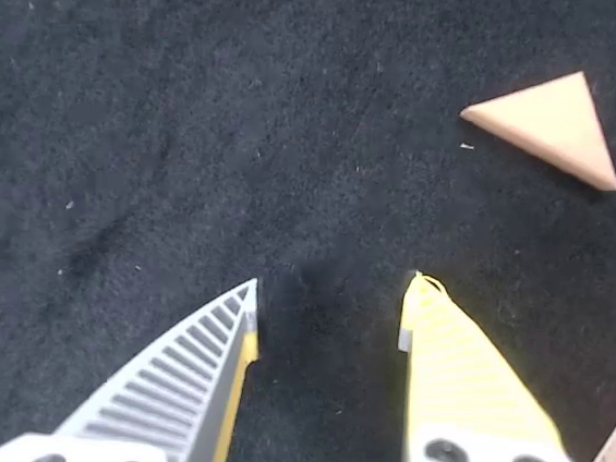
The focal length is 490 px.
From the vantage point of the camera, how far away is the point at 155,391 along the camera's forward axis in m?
0.087

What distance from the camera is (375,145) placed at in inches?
5.68

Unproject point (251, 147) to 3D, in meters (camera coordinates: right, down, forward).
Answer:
(-0.016, -0.024, 0.141)

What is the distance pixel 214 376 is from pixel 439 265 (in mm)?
79

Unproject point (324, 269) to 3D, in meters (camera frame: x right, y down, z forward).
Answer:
(0.005, 0.011, 0.143)

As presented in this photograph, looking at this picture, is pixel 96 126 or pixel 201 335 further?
pixel 96 126

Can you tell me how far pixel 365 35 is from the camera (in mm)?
144

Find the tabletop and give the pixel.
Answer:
(115, 128)

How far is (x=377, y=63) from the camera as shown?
5.68 inches

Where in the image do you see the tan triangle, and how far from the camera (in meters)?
[551, 128], 0.141 meters

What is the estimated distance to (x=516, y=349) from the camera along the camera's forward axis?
0.147 meters

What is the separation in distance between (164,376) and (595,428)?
12.8 centimetres

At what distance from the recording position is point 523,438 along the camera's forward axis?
0.083 metres

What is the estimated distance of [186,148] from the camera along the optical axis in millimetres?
140

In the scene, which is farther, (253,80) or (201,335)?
(253,80)

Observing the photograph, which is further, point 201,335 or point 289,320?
point 289,320

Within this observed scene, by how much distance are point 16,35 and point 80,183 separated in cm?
4.6

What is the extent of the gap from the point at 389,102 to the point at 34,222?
107 millimetres

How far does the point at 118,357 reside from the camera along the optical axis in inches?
5.47
